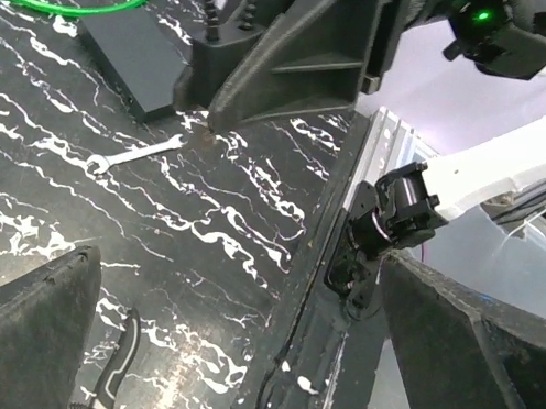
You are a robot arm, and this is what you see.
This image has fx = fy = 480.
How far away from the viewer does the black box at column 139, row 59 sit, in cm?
62.0 cm
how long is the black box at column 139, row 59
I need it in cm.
16.2 cm
